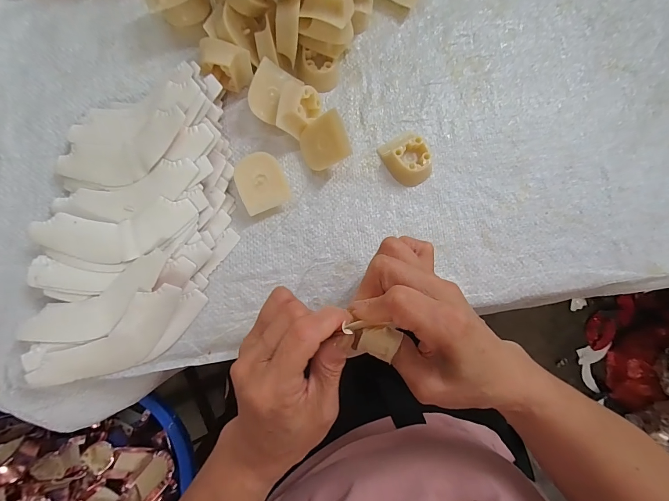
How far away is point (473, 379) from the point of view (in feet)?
0.597

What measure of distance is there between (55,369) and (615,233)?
47.3 cm

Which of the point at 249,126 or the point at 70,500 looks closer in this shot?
the point at 249,126

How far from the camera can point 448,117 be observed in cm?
30.4

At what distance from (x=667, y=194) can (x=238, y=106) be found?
1.354ft

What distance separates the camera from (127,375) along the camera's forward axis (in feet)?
0.828

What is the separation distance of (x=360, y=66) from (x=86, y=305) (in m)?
0.307

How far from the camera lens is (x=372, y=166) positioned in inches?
11.54

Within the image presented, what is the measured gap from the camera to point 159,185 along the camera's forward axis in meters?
0.249

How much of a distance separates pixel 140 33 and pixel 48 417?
1.091ft

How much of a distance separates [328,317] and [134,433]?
35.6 cm

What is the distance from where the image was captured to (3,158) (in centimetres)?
26.7

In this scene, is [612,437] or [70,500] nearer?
[612,437]

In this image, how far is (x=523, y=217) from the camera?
0.296 metres

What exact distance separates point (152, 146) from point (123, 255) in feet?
0.281

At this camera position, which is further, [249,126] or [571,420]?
[249,126]

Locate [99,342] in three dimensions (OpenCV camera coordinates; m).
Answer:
(-0.171, 0.067, 0.236)

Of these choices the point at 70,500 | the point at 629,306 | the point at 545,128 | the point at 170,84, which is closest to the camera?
the point at 170,84

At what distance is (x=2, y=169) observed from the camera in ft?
0.871

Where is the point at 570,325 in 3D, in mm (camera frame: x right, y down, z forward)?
(739, 234, 1018)

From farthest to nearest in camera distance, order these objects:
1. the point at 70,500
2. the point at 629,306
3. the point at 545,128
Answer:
the point at 629,306 > the point at 70,500 > the point at 545,128

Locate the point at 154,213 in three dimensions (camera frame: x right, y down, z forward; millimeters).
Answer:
(-138, -28, 249)

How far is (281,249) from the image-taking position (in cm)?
27.6
